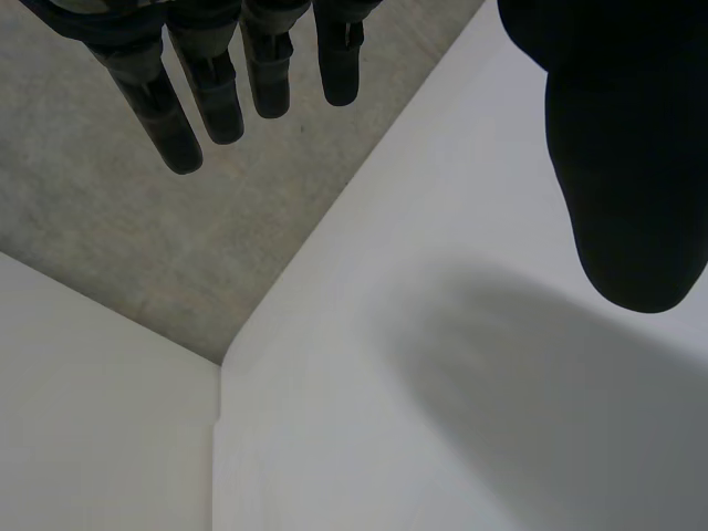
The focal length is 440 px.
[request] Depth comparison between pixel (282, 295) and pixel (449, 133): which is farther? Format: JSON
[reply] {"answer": "pixel (282, 295)"}
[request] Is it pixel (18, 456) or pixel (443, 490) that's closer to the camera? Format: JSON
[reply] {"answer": "pixel (443, 490)"}
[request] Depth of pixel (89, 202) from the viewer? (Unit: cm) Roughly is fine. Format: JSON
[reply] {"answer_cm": 56}
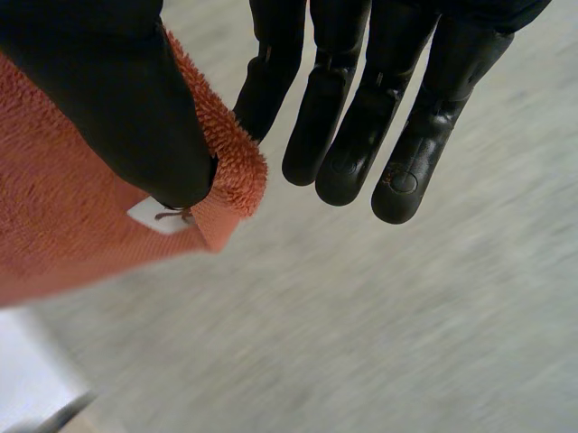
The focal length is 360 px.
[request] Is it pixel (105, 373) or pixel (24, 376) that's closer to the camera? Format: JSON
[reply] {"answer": "pixel (24, 376)"}
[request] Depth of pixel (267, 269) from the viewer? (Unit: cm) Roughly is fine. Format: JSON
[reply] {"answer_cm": 56}
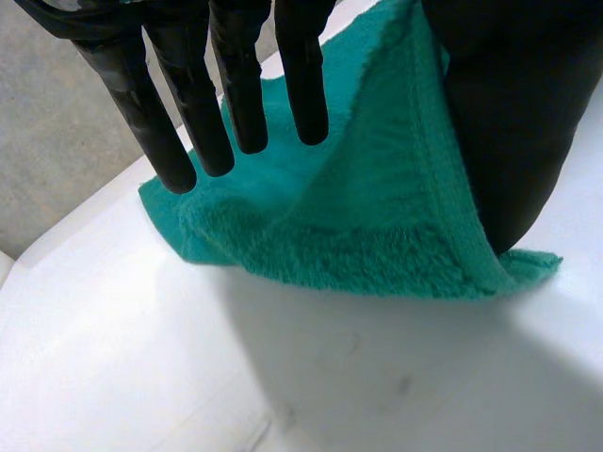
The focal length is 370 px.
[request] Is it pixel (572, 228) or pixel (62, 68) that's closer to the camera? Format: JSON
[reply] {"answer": "pixel (572, 228)"}
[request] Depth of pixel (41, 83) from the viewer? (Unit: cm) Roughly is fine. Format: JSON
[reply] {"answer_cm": 52}
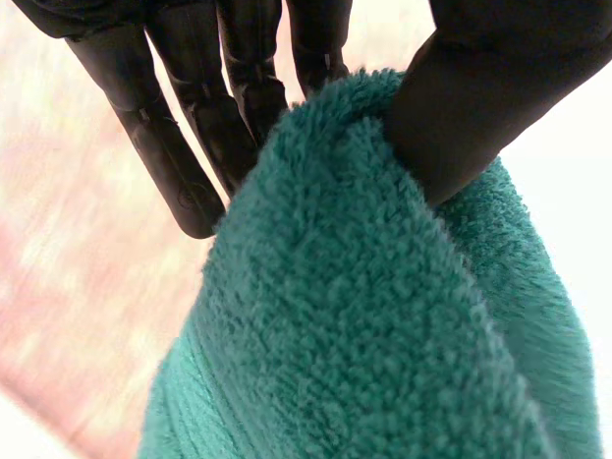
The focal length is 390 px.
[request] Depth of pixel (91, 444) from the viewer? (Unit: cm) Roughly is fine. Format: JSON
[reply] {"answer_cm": 49}
